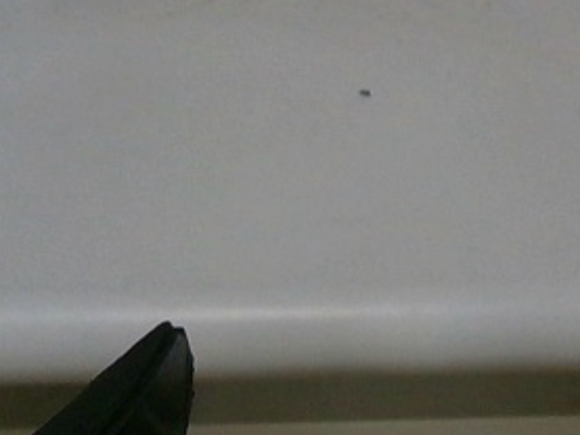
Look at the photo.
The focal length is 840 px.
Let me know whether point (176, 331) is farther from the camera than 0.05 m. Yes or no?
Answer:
Yes.
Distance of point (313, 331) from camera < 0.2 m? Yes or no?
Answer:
No.
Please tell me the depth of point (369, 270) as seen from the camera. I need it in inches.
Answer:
It's about 11.0 in away.
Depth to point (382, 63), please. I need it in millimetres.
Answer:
I'd say 389 mm.
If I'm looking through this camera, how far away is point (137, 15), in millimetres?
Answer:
453 mm from the camera.
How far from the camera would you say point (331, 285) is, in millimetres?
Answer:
Estimated at 277 mm.
